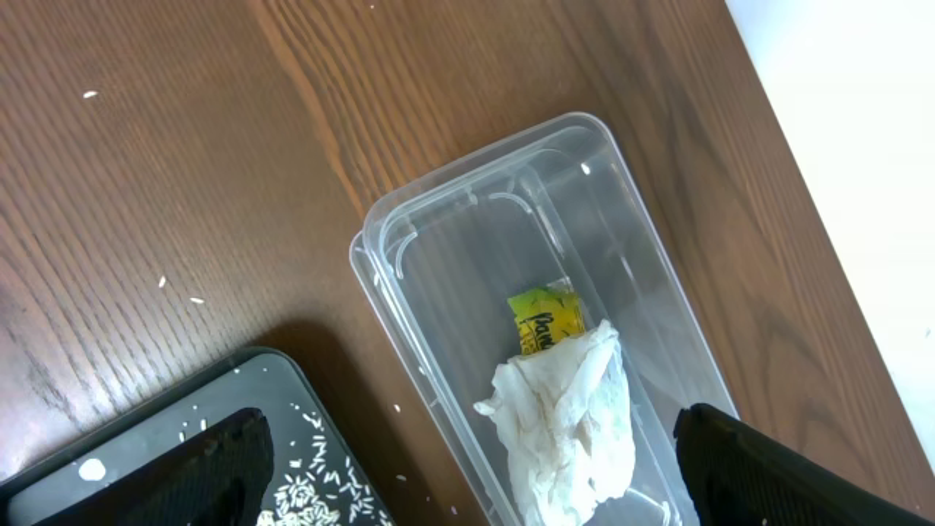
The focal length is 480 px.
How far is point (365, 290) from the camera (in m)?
0.303
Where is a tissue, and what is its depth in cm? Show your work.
Pixel: (557, 409)
Edges: (508, 456), (629, 408)
Size in the image = sqrt((629 - 508)^2 + (456 - 408)^2) = 130 px
True size ≈ 8.7 cm
Depth = focal length * true size / size in the image = 480 * 8.7 / 130 = 32.1 cm
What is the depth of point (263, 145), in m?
0.292
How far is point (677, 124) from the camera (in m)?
0.379
